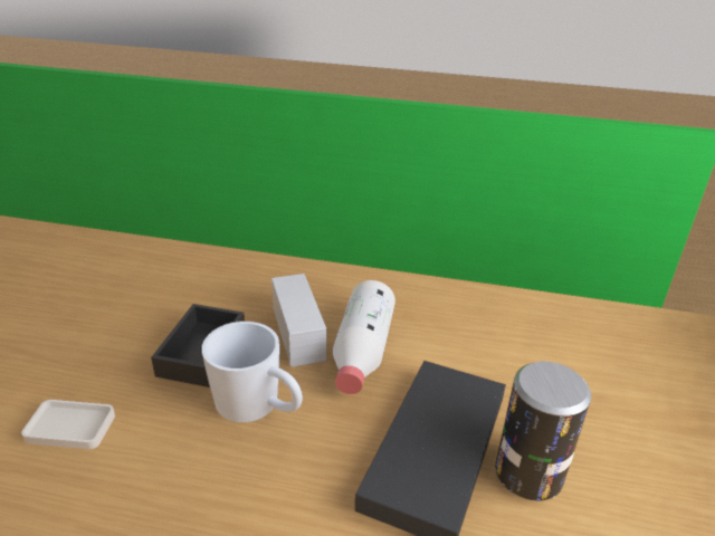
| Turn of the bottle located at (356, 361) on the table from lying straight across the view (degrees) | 79 |
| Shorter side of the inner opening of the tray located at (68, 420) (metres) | 0.046 |
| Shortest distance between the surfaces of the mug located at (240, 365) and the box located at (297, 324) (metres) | 0.031 |
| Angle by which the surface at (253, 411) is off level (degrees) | 85 |
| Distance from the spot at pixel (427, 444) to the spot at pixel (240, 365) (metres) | 0.229 |
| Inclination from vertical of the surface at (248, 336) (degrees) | 3 |
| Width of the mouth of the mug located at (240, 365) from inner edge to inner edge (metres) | 0.071 |
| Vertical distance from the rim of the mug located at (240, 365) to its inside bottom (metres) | 0.072 |
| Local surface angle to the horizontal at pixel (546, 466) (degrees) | 90 |
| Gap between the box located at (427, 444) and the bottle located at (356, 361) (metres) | 0.044 |
